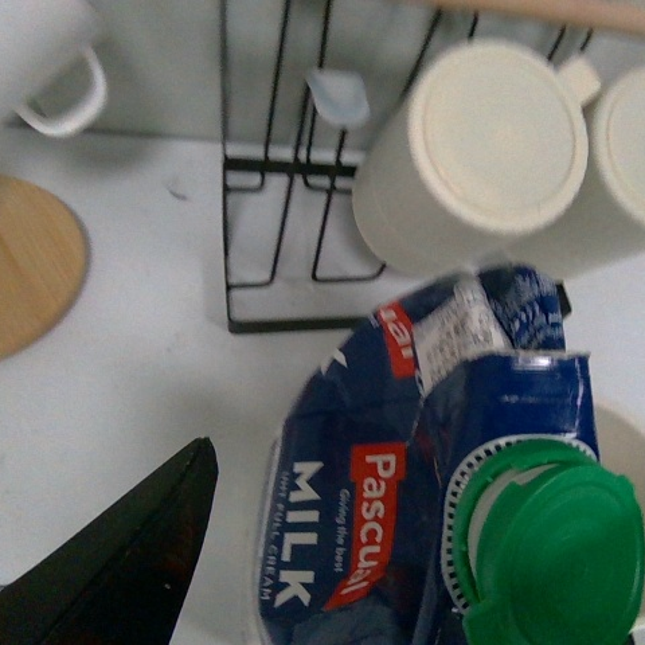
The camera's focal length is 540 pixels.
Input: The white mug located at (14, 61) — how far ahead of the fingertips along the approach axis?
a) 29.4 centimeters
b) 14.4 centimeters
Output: b
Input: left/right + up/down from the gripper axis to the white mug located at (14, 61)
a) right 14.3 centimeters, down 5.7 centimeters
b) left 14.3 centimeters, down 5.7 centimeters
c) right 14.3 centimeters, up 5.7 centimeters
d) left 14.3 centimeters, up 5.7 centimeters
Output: d
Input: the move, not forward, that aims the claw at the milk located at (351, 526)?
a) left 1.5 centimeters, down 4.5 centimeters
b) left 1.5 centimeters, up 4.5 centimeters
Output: a
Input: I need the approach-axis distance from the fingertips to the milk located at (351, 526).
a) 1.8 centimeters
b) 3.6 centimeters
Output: a
